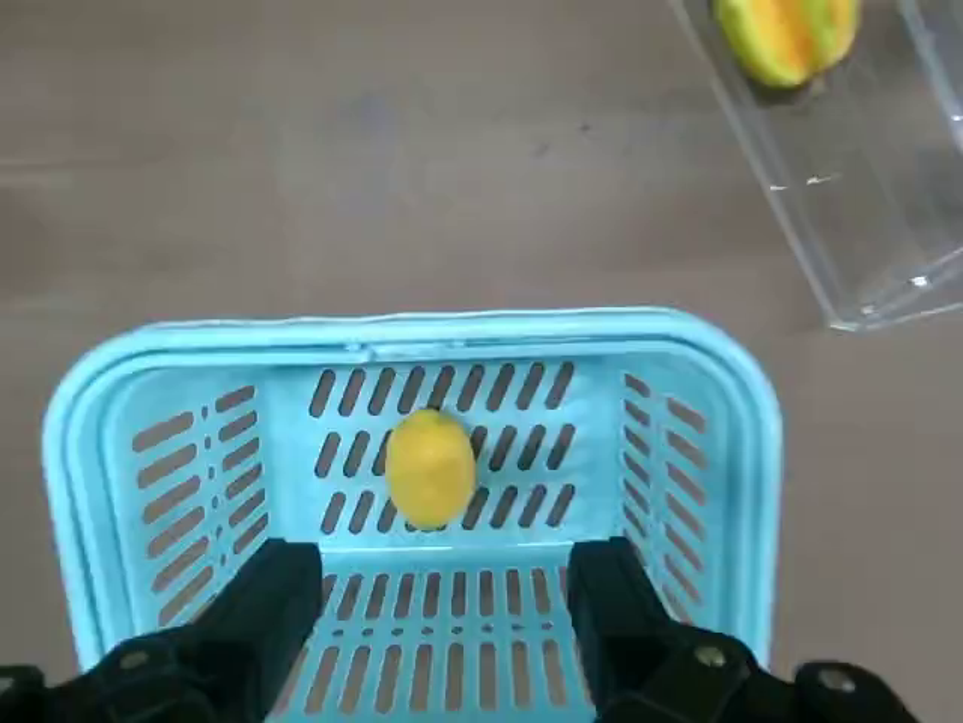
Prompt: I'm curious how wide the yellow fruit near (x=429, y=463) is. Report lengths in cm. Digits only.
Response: 6

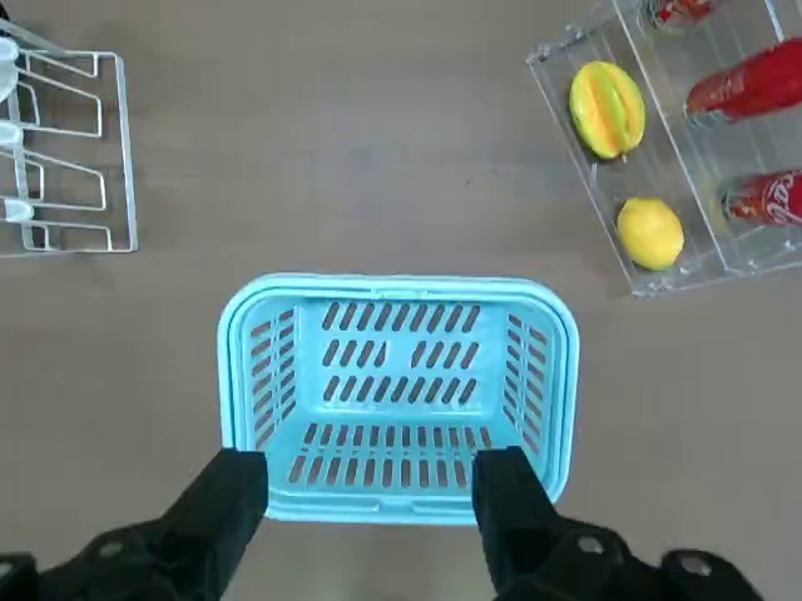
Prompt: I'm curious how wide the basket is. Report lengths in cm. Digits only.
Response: 32

